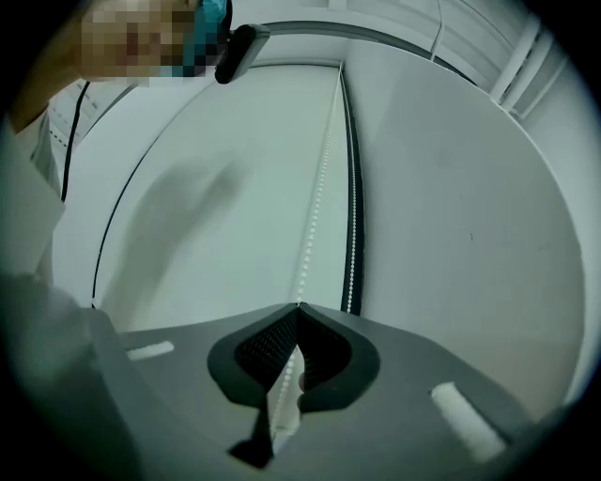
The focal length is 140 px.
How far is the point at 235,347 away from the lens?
46 mm

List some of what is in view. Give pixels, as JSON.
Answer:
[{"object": "bead chain", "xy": [319, 189]}, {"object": "white roller blind", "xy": [217, 217]}]
